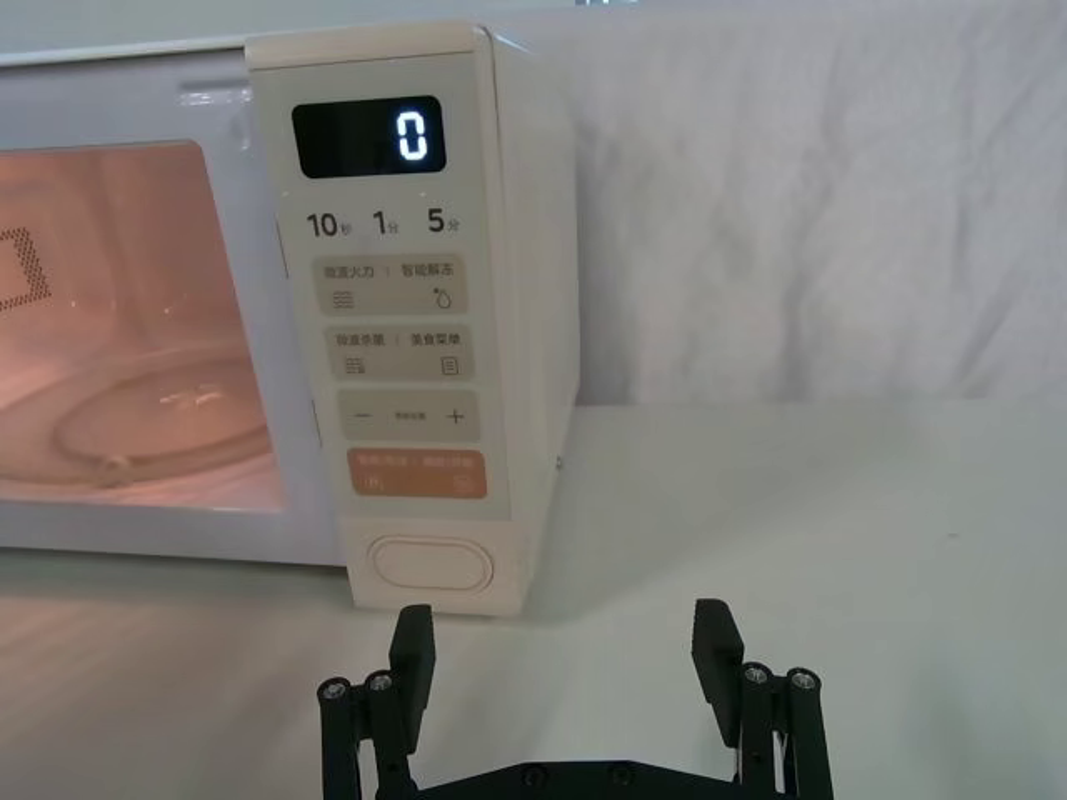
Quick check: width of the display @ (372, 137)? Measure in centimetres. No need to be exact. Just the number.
2
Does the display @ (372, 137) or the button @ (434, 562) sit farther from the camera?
button
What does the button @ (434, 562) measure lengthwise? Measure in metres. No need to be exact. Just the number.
0.06
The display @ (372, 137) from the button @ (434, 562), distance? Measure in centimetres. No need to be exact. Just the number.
17
